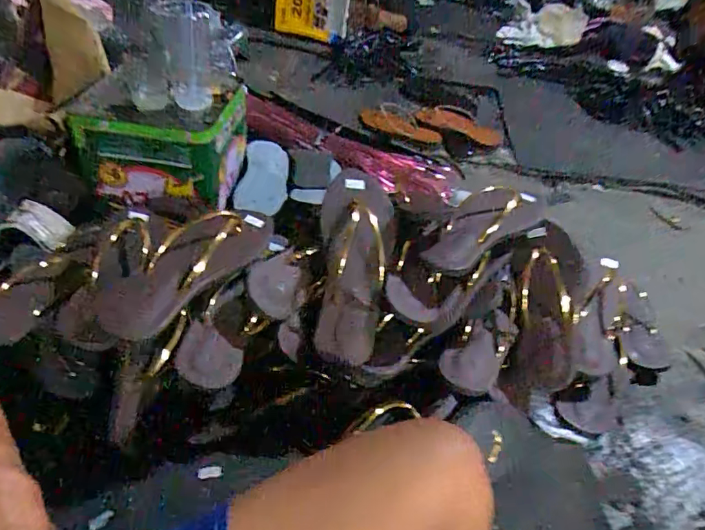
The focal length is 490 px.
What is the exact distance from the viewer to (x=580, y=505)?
23.77 inches

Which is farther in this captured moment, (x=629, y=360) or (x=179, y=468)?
(x=629, y=360)

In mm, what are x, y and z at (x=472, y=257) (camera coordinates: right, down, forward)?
(158, -10, 650)

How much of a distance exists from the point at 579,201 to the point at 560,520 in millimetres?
815

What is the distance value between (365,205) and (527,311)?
26.7cm

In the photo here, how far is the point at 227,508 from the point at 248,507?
0.64 inches

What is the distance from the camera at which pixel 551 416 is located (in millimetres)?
689

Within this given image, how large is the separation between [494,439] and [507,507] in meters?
0.075

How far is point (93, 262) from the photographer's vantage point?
60.9cm

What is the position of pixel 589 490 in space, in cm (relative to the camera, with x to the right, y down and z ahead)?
(29.8, 28.3, 62.1)

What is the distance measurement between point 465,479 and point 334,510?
0.356ft

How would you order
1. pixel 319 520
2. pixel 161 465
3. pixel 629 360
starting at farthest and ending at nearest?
pixel 629 360 → pixel 161 465 → pixel 319 520

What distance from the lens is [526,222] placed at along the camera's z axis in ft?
2.264

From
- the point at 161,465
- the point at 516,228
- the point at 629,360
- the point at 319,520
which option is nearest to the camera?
the point at 319,520

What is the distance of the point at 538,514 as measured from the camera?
1.910 ft

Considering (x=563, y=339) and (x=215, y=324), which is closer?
(x=215, y=324)

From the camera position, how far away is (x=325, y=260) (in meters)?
0.625

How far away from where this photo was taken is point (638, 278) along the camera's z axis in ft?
3.997

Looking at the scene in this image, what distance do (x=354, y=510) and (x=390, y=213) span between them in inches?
14.54

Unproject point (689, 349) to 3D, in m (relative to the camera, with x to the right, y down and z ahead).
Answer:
(0.568, 0.143, 0.834)

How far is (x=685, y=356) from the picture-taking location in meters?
0.823

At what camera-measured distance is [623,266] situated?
119.3 centimetres

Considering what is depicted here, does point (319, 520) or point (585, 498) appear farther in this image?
point (585, 498)
